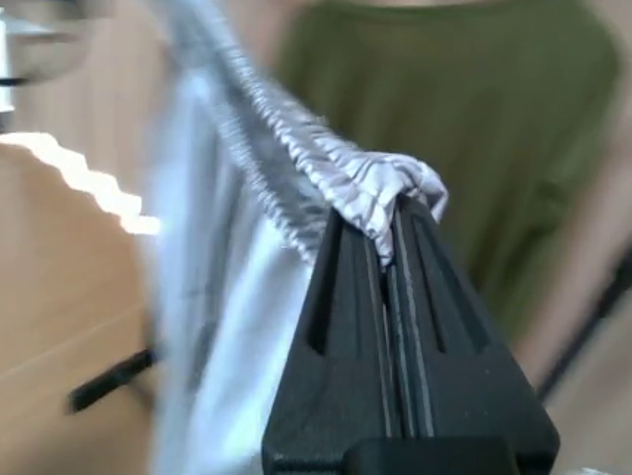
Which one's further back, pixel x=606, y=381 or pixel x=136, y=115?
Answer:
Pixel x=136, y=115
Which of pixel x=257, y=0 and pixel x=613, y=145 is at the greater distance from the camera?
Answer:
Pixel x=257, y=0
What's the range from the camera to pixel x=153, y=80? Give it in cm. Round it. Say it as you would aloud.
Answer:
One hundred eleven centimetres
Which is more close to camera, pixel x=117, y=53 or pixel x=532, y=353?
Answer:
Pixel x=532, y=353
